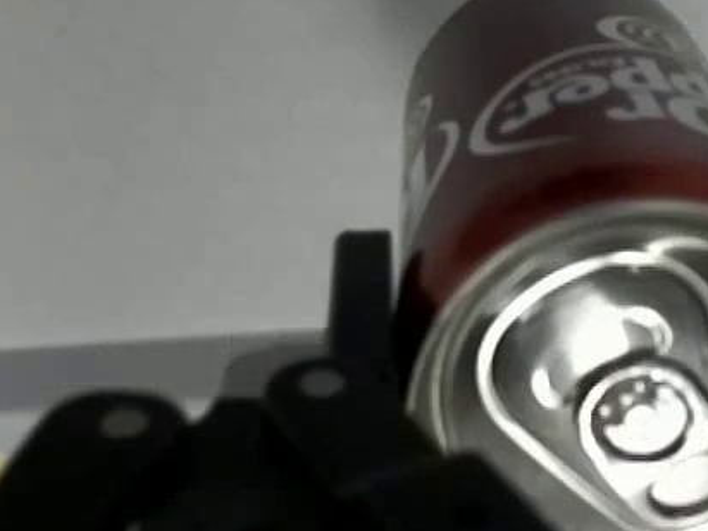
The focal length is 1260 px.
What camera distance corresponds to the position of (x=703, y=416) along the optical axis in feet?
0.452

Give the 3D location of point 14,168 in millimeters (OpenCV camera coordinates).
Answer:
(-77, -22, 289)

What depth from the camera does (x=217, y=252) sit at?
29.8 centimetres

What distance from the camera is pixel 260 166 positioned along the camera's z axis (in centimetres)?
28.7

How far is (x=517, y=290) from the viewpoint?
136 millimetres

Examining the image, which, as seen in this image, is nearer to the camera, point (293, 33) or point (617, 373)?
point (617, 373)

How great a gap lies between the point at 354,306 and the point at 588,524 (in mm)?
36

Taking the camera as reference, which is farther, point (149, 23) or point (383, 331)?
point (149, 23)

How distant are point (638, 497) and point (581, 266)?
0.090ft

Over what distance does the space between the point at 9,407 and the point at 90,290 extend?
0.033m

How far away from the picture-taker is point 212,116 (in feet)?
0.923

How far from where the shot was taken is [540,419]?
0.141 metres

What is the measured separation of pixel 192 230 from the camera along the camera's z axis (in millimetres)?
295

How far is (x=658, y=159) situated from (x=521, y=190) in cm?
1.6

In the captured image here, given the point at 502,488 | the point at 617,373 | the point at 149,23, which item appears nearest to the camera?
the point at 502,488

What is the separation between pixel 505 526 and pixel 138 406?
40 mm

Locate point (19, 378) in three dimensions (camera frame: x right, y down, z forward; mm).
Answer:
(-80, 27, 306)

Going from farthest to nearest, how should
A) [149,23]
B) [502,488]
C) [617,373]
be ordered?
[149,23]
[617,373]
[502,488]

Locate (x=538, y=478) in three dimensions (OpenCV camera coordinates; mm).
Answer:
(21, 24, 143)

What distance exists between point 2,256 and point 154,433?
19.5 centimetres

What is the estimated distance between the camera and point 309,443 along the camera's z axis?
116 millimetres

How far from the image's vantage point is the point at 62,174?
0.289 meters

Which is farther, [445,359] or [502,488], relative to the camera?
[445,359]
